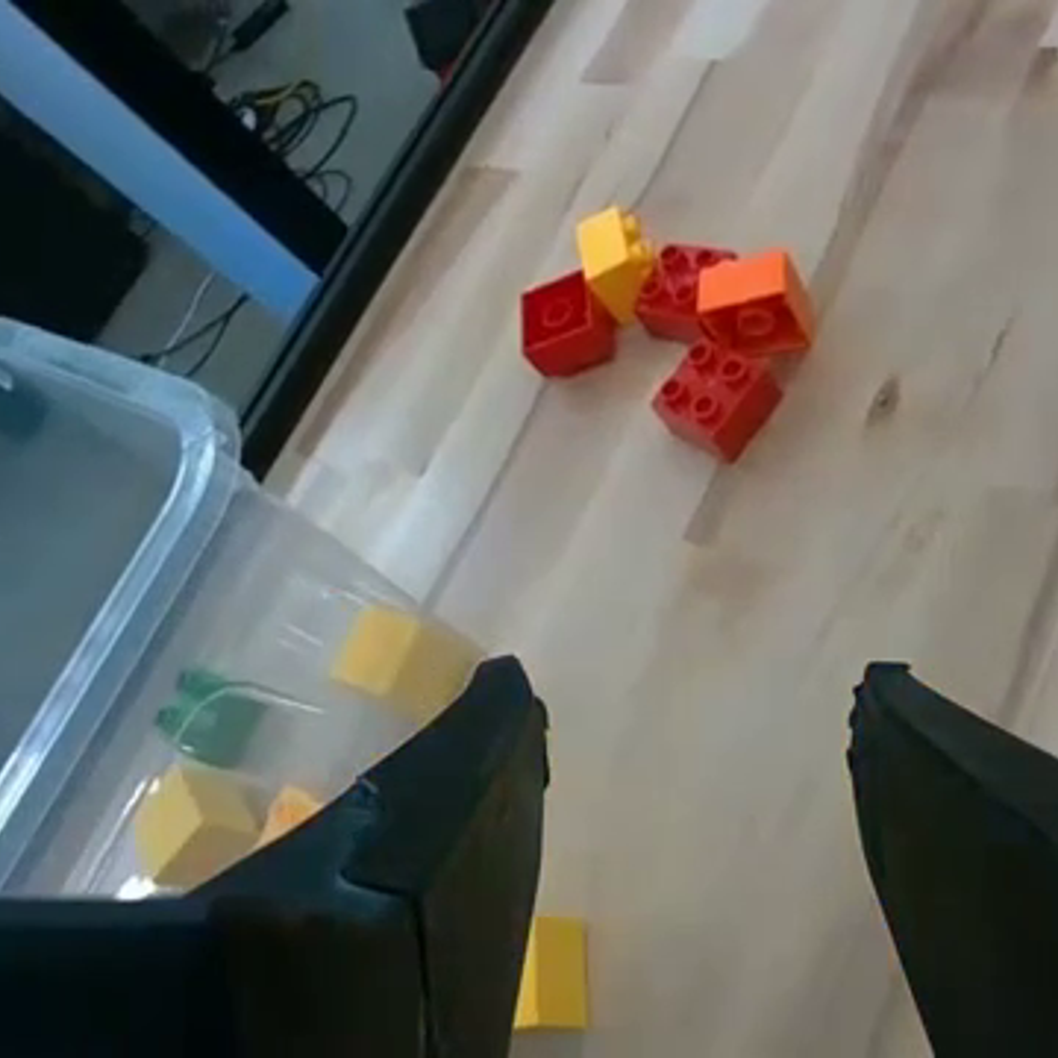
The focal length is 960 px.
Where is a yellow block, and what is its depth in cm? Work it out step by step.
Position in the image: (615, 254)
Edge pixels: (597, 217), (635, 302)
Size in pixels = √((635 − 597)² + (302 − 217)²) = 93 px
Real size ≈ 3.8 cm
Distance from the camera = focal length × real size ÷ size in pixels = 960 × 3.8 ÷ 93 = 39.2 cm
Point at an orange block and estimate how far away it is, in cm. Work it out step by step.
Position in the image: (753, 295)
Edge pixels: (742, 260), (766, 354)
Size in pixels = √((766 − 742)² + (354 − 260)²) = 97 px
Real size ≈ 3.5 cm
Distance from the camera = focal length × real size ÷ size in pixels = 960 × 3.5 ÷ 97 = 34.6 cm
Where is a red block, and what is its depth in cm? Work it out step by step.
Position in the image: (718, 395)
Edge pixels: (685, 440), (748, 359)
Size in pixels = √((748 − 685)² + (440 − 359)²) = 103 px
Real size ≈ 3.5 cm
Distance from the camera = focal length × real size ÷ size in pixels = 960 × 3.5 ÷ 103 = 32.6 cm
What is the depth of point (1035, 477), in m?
0.285
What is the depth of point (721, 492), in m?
0.335
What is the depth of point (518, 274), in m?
0.435
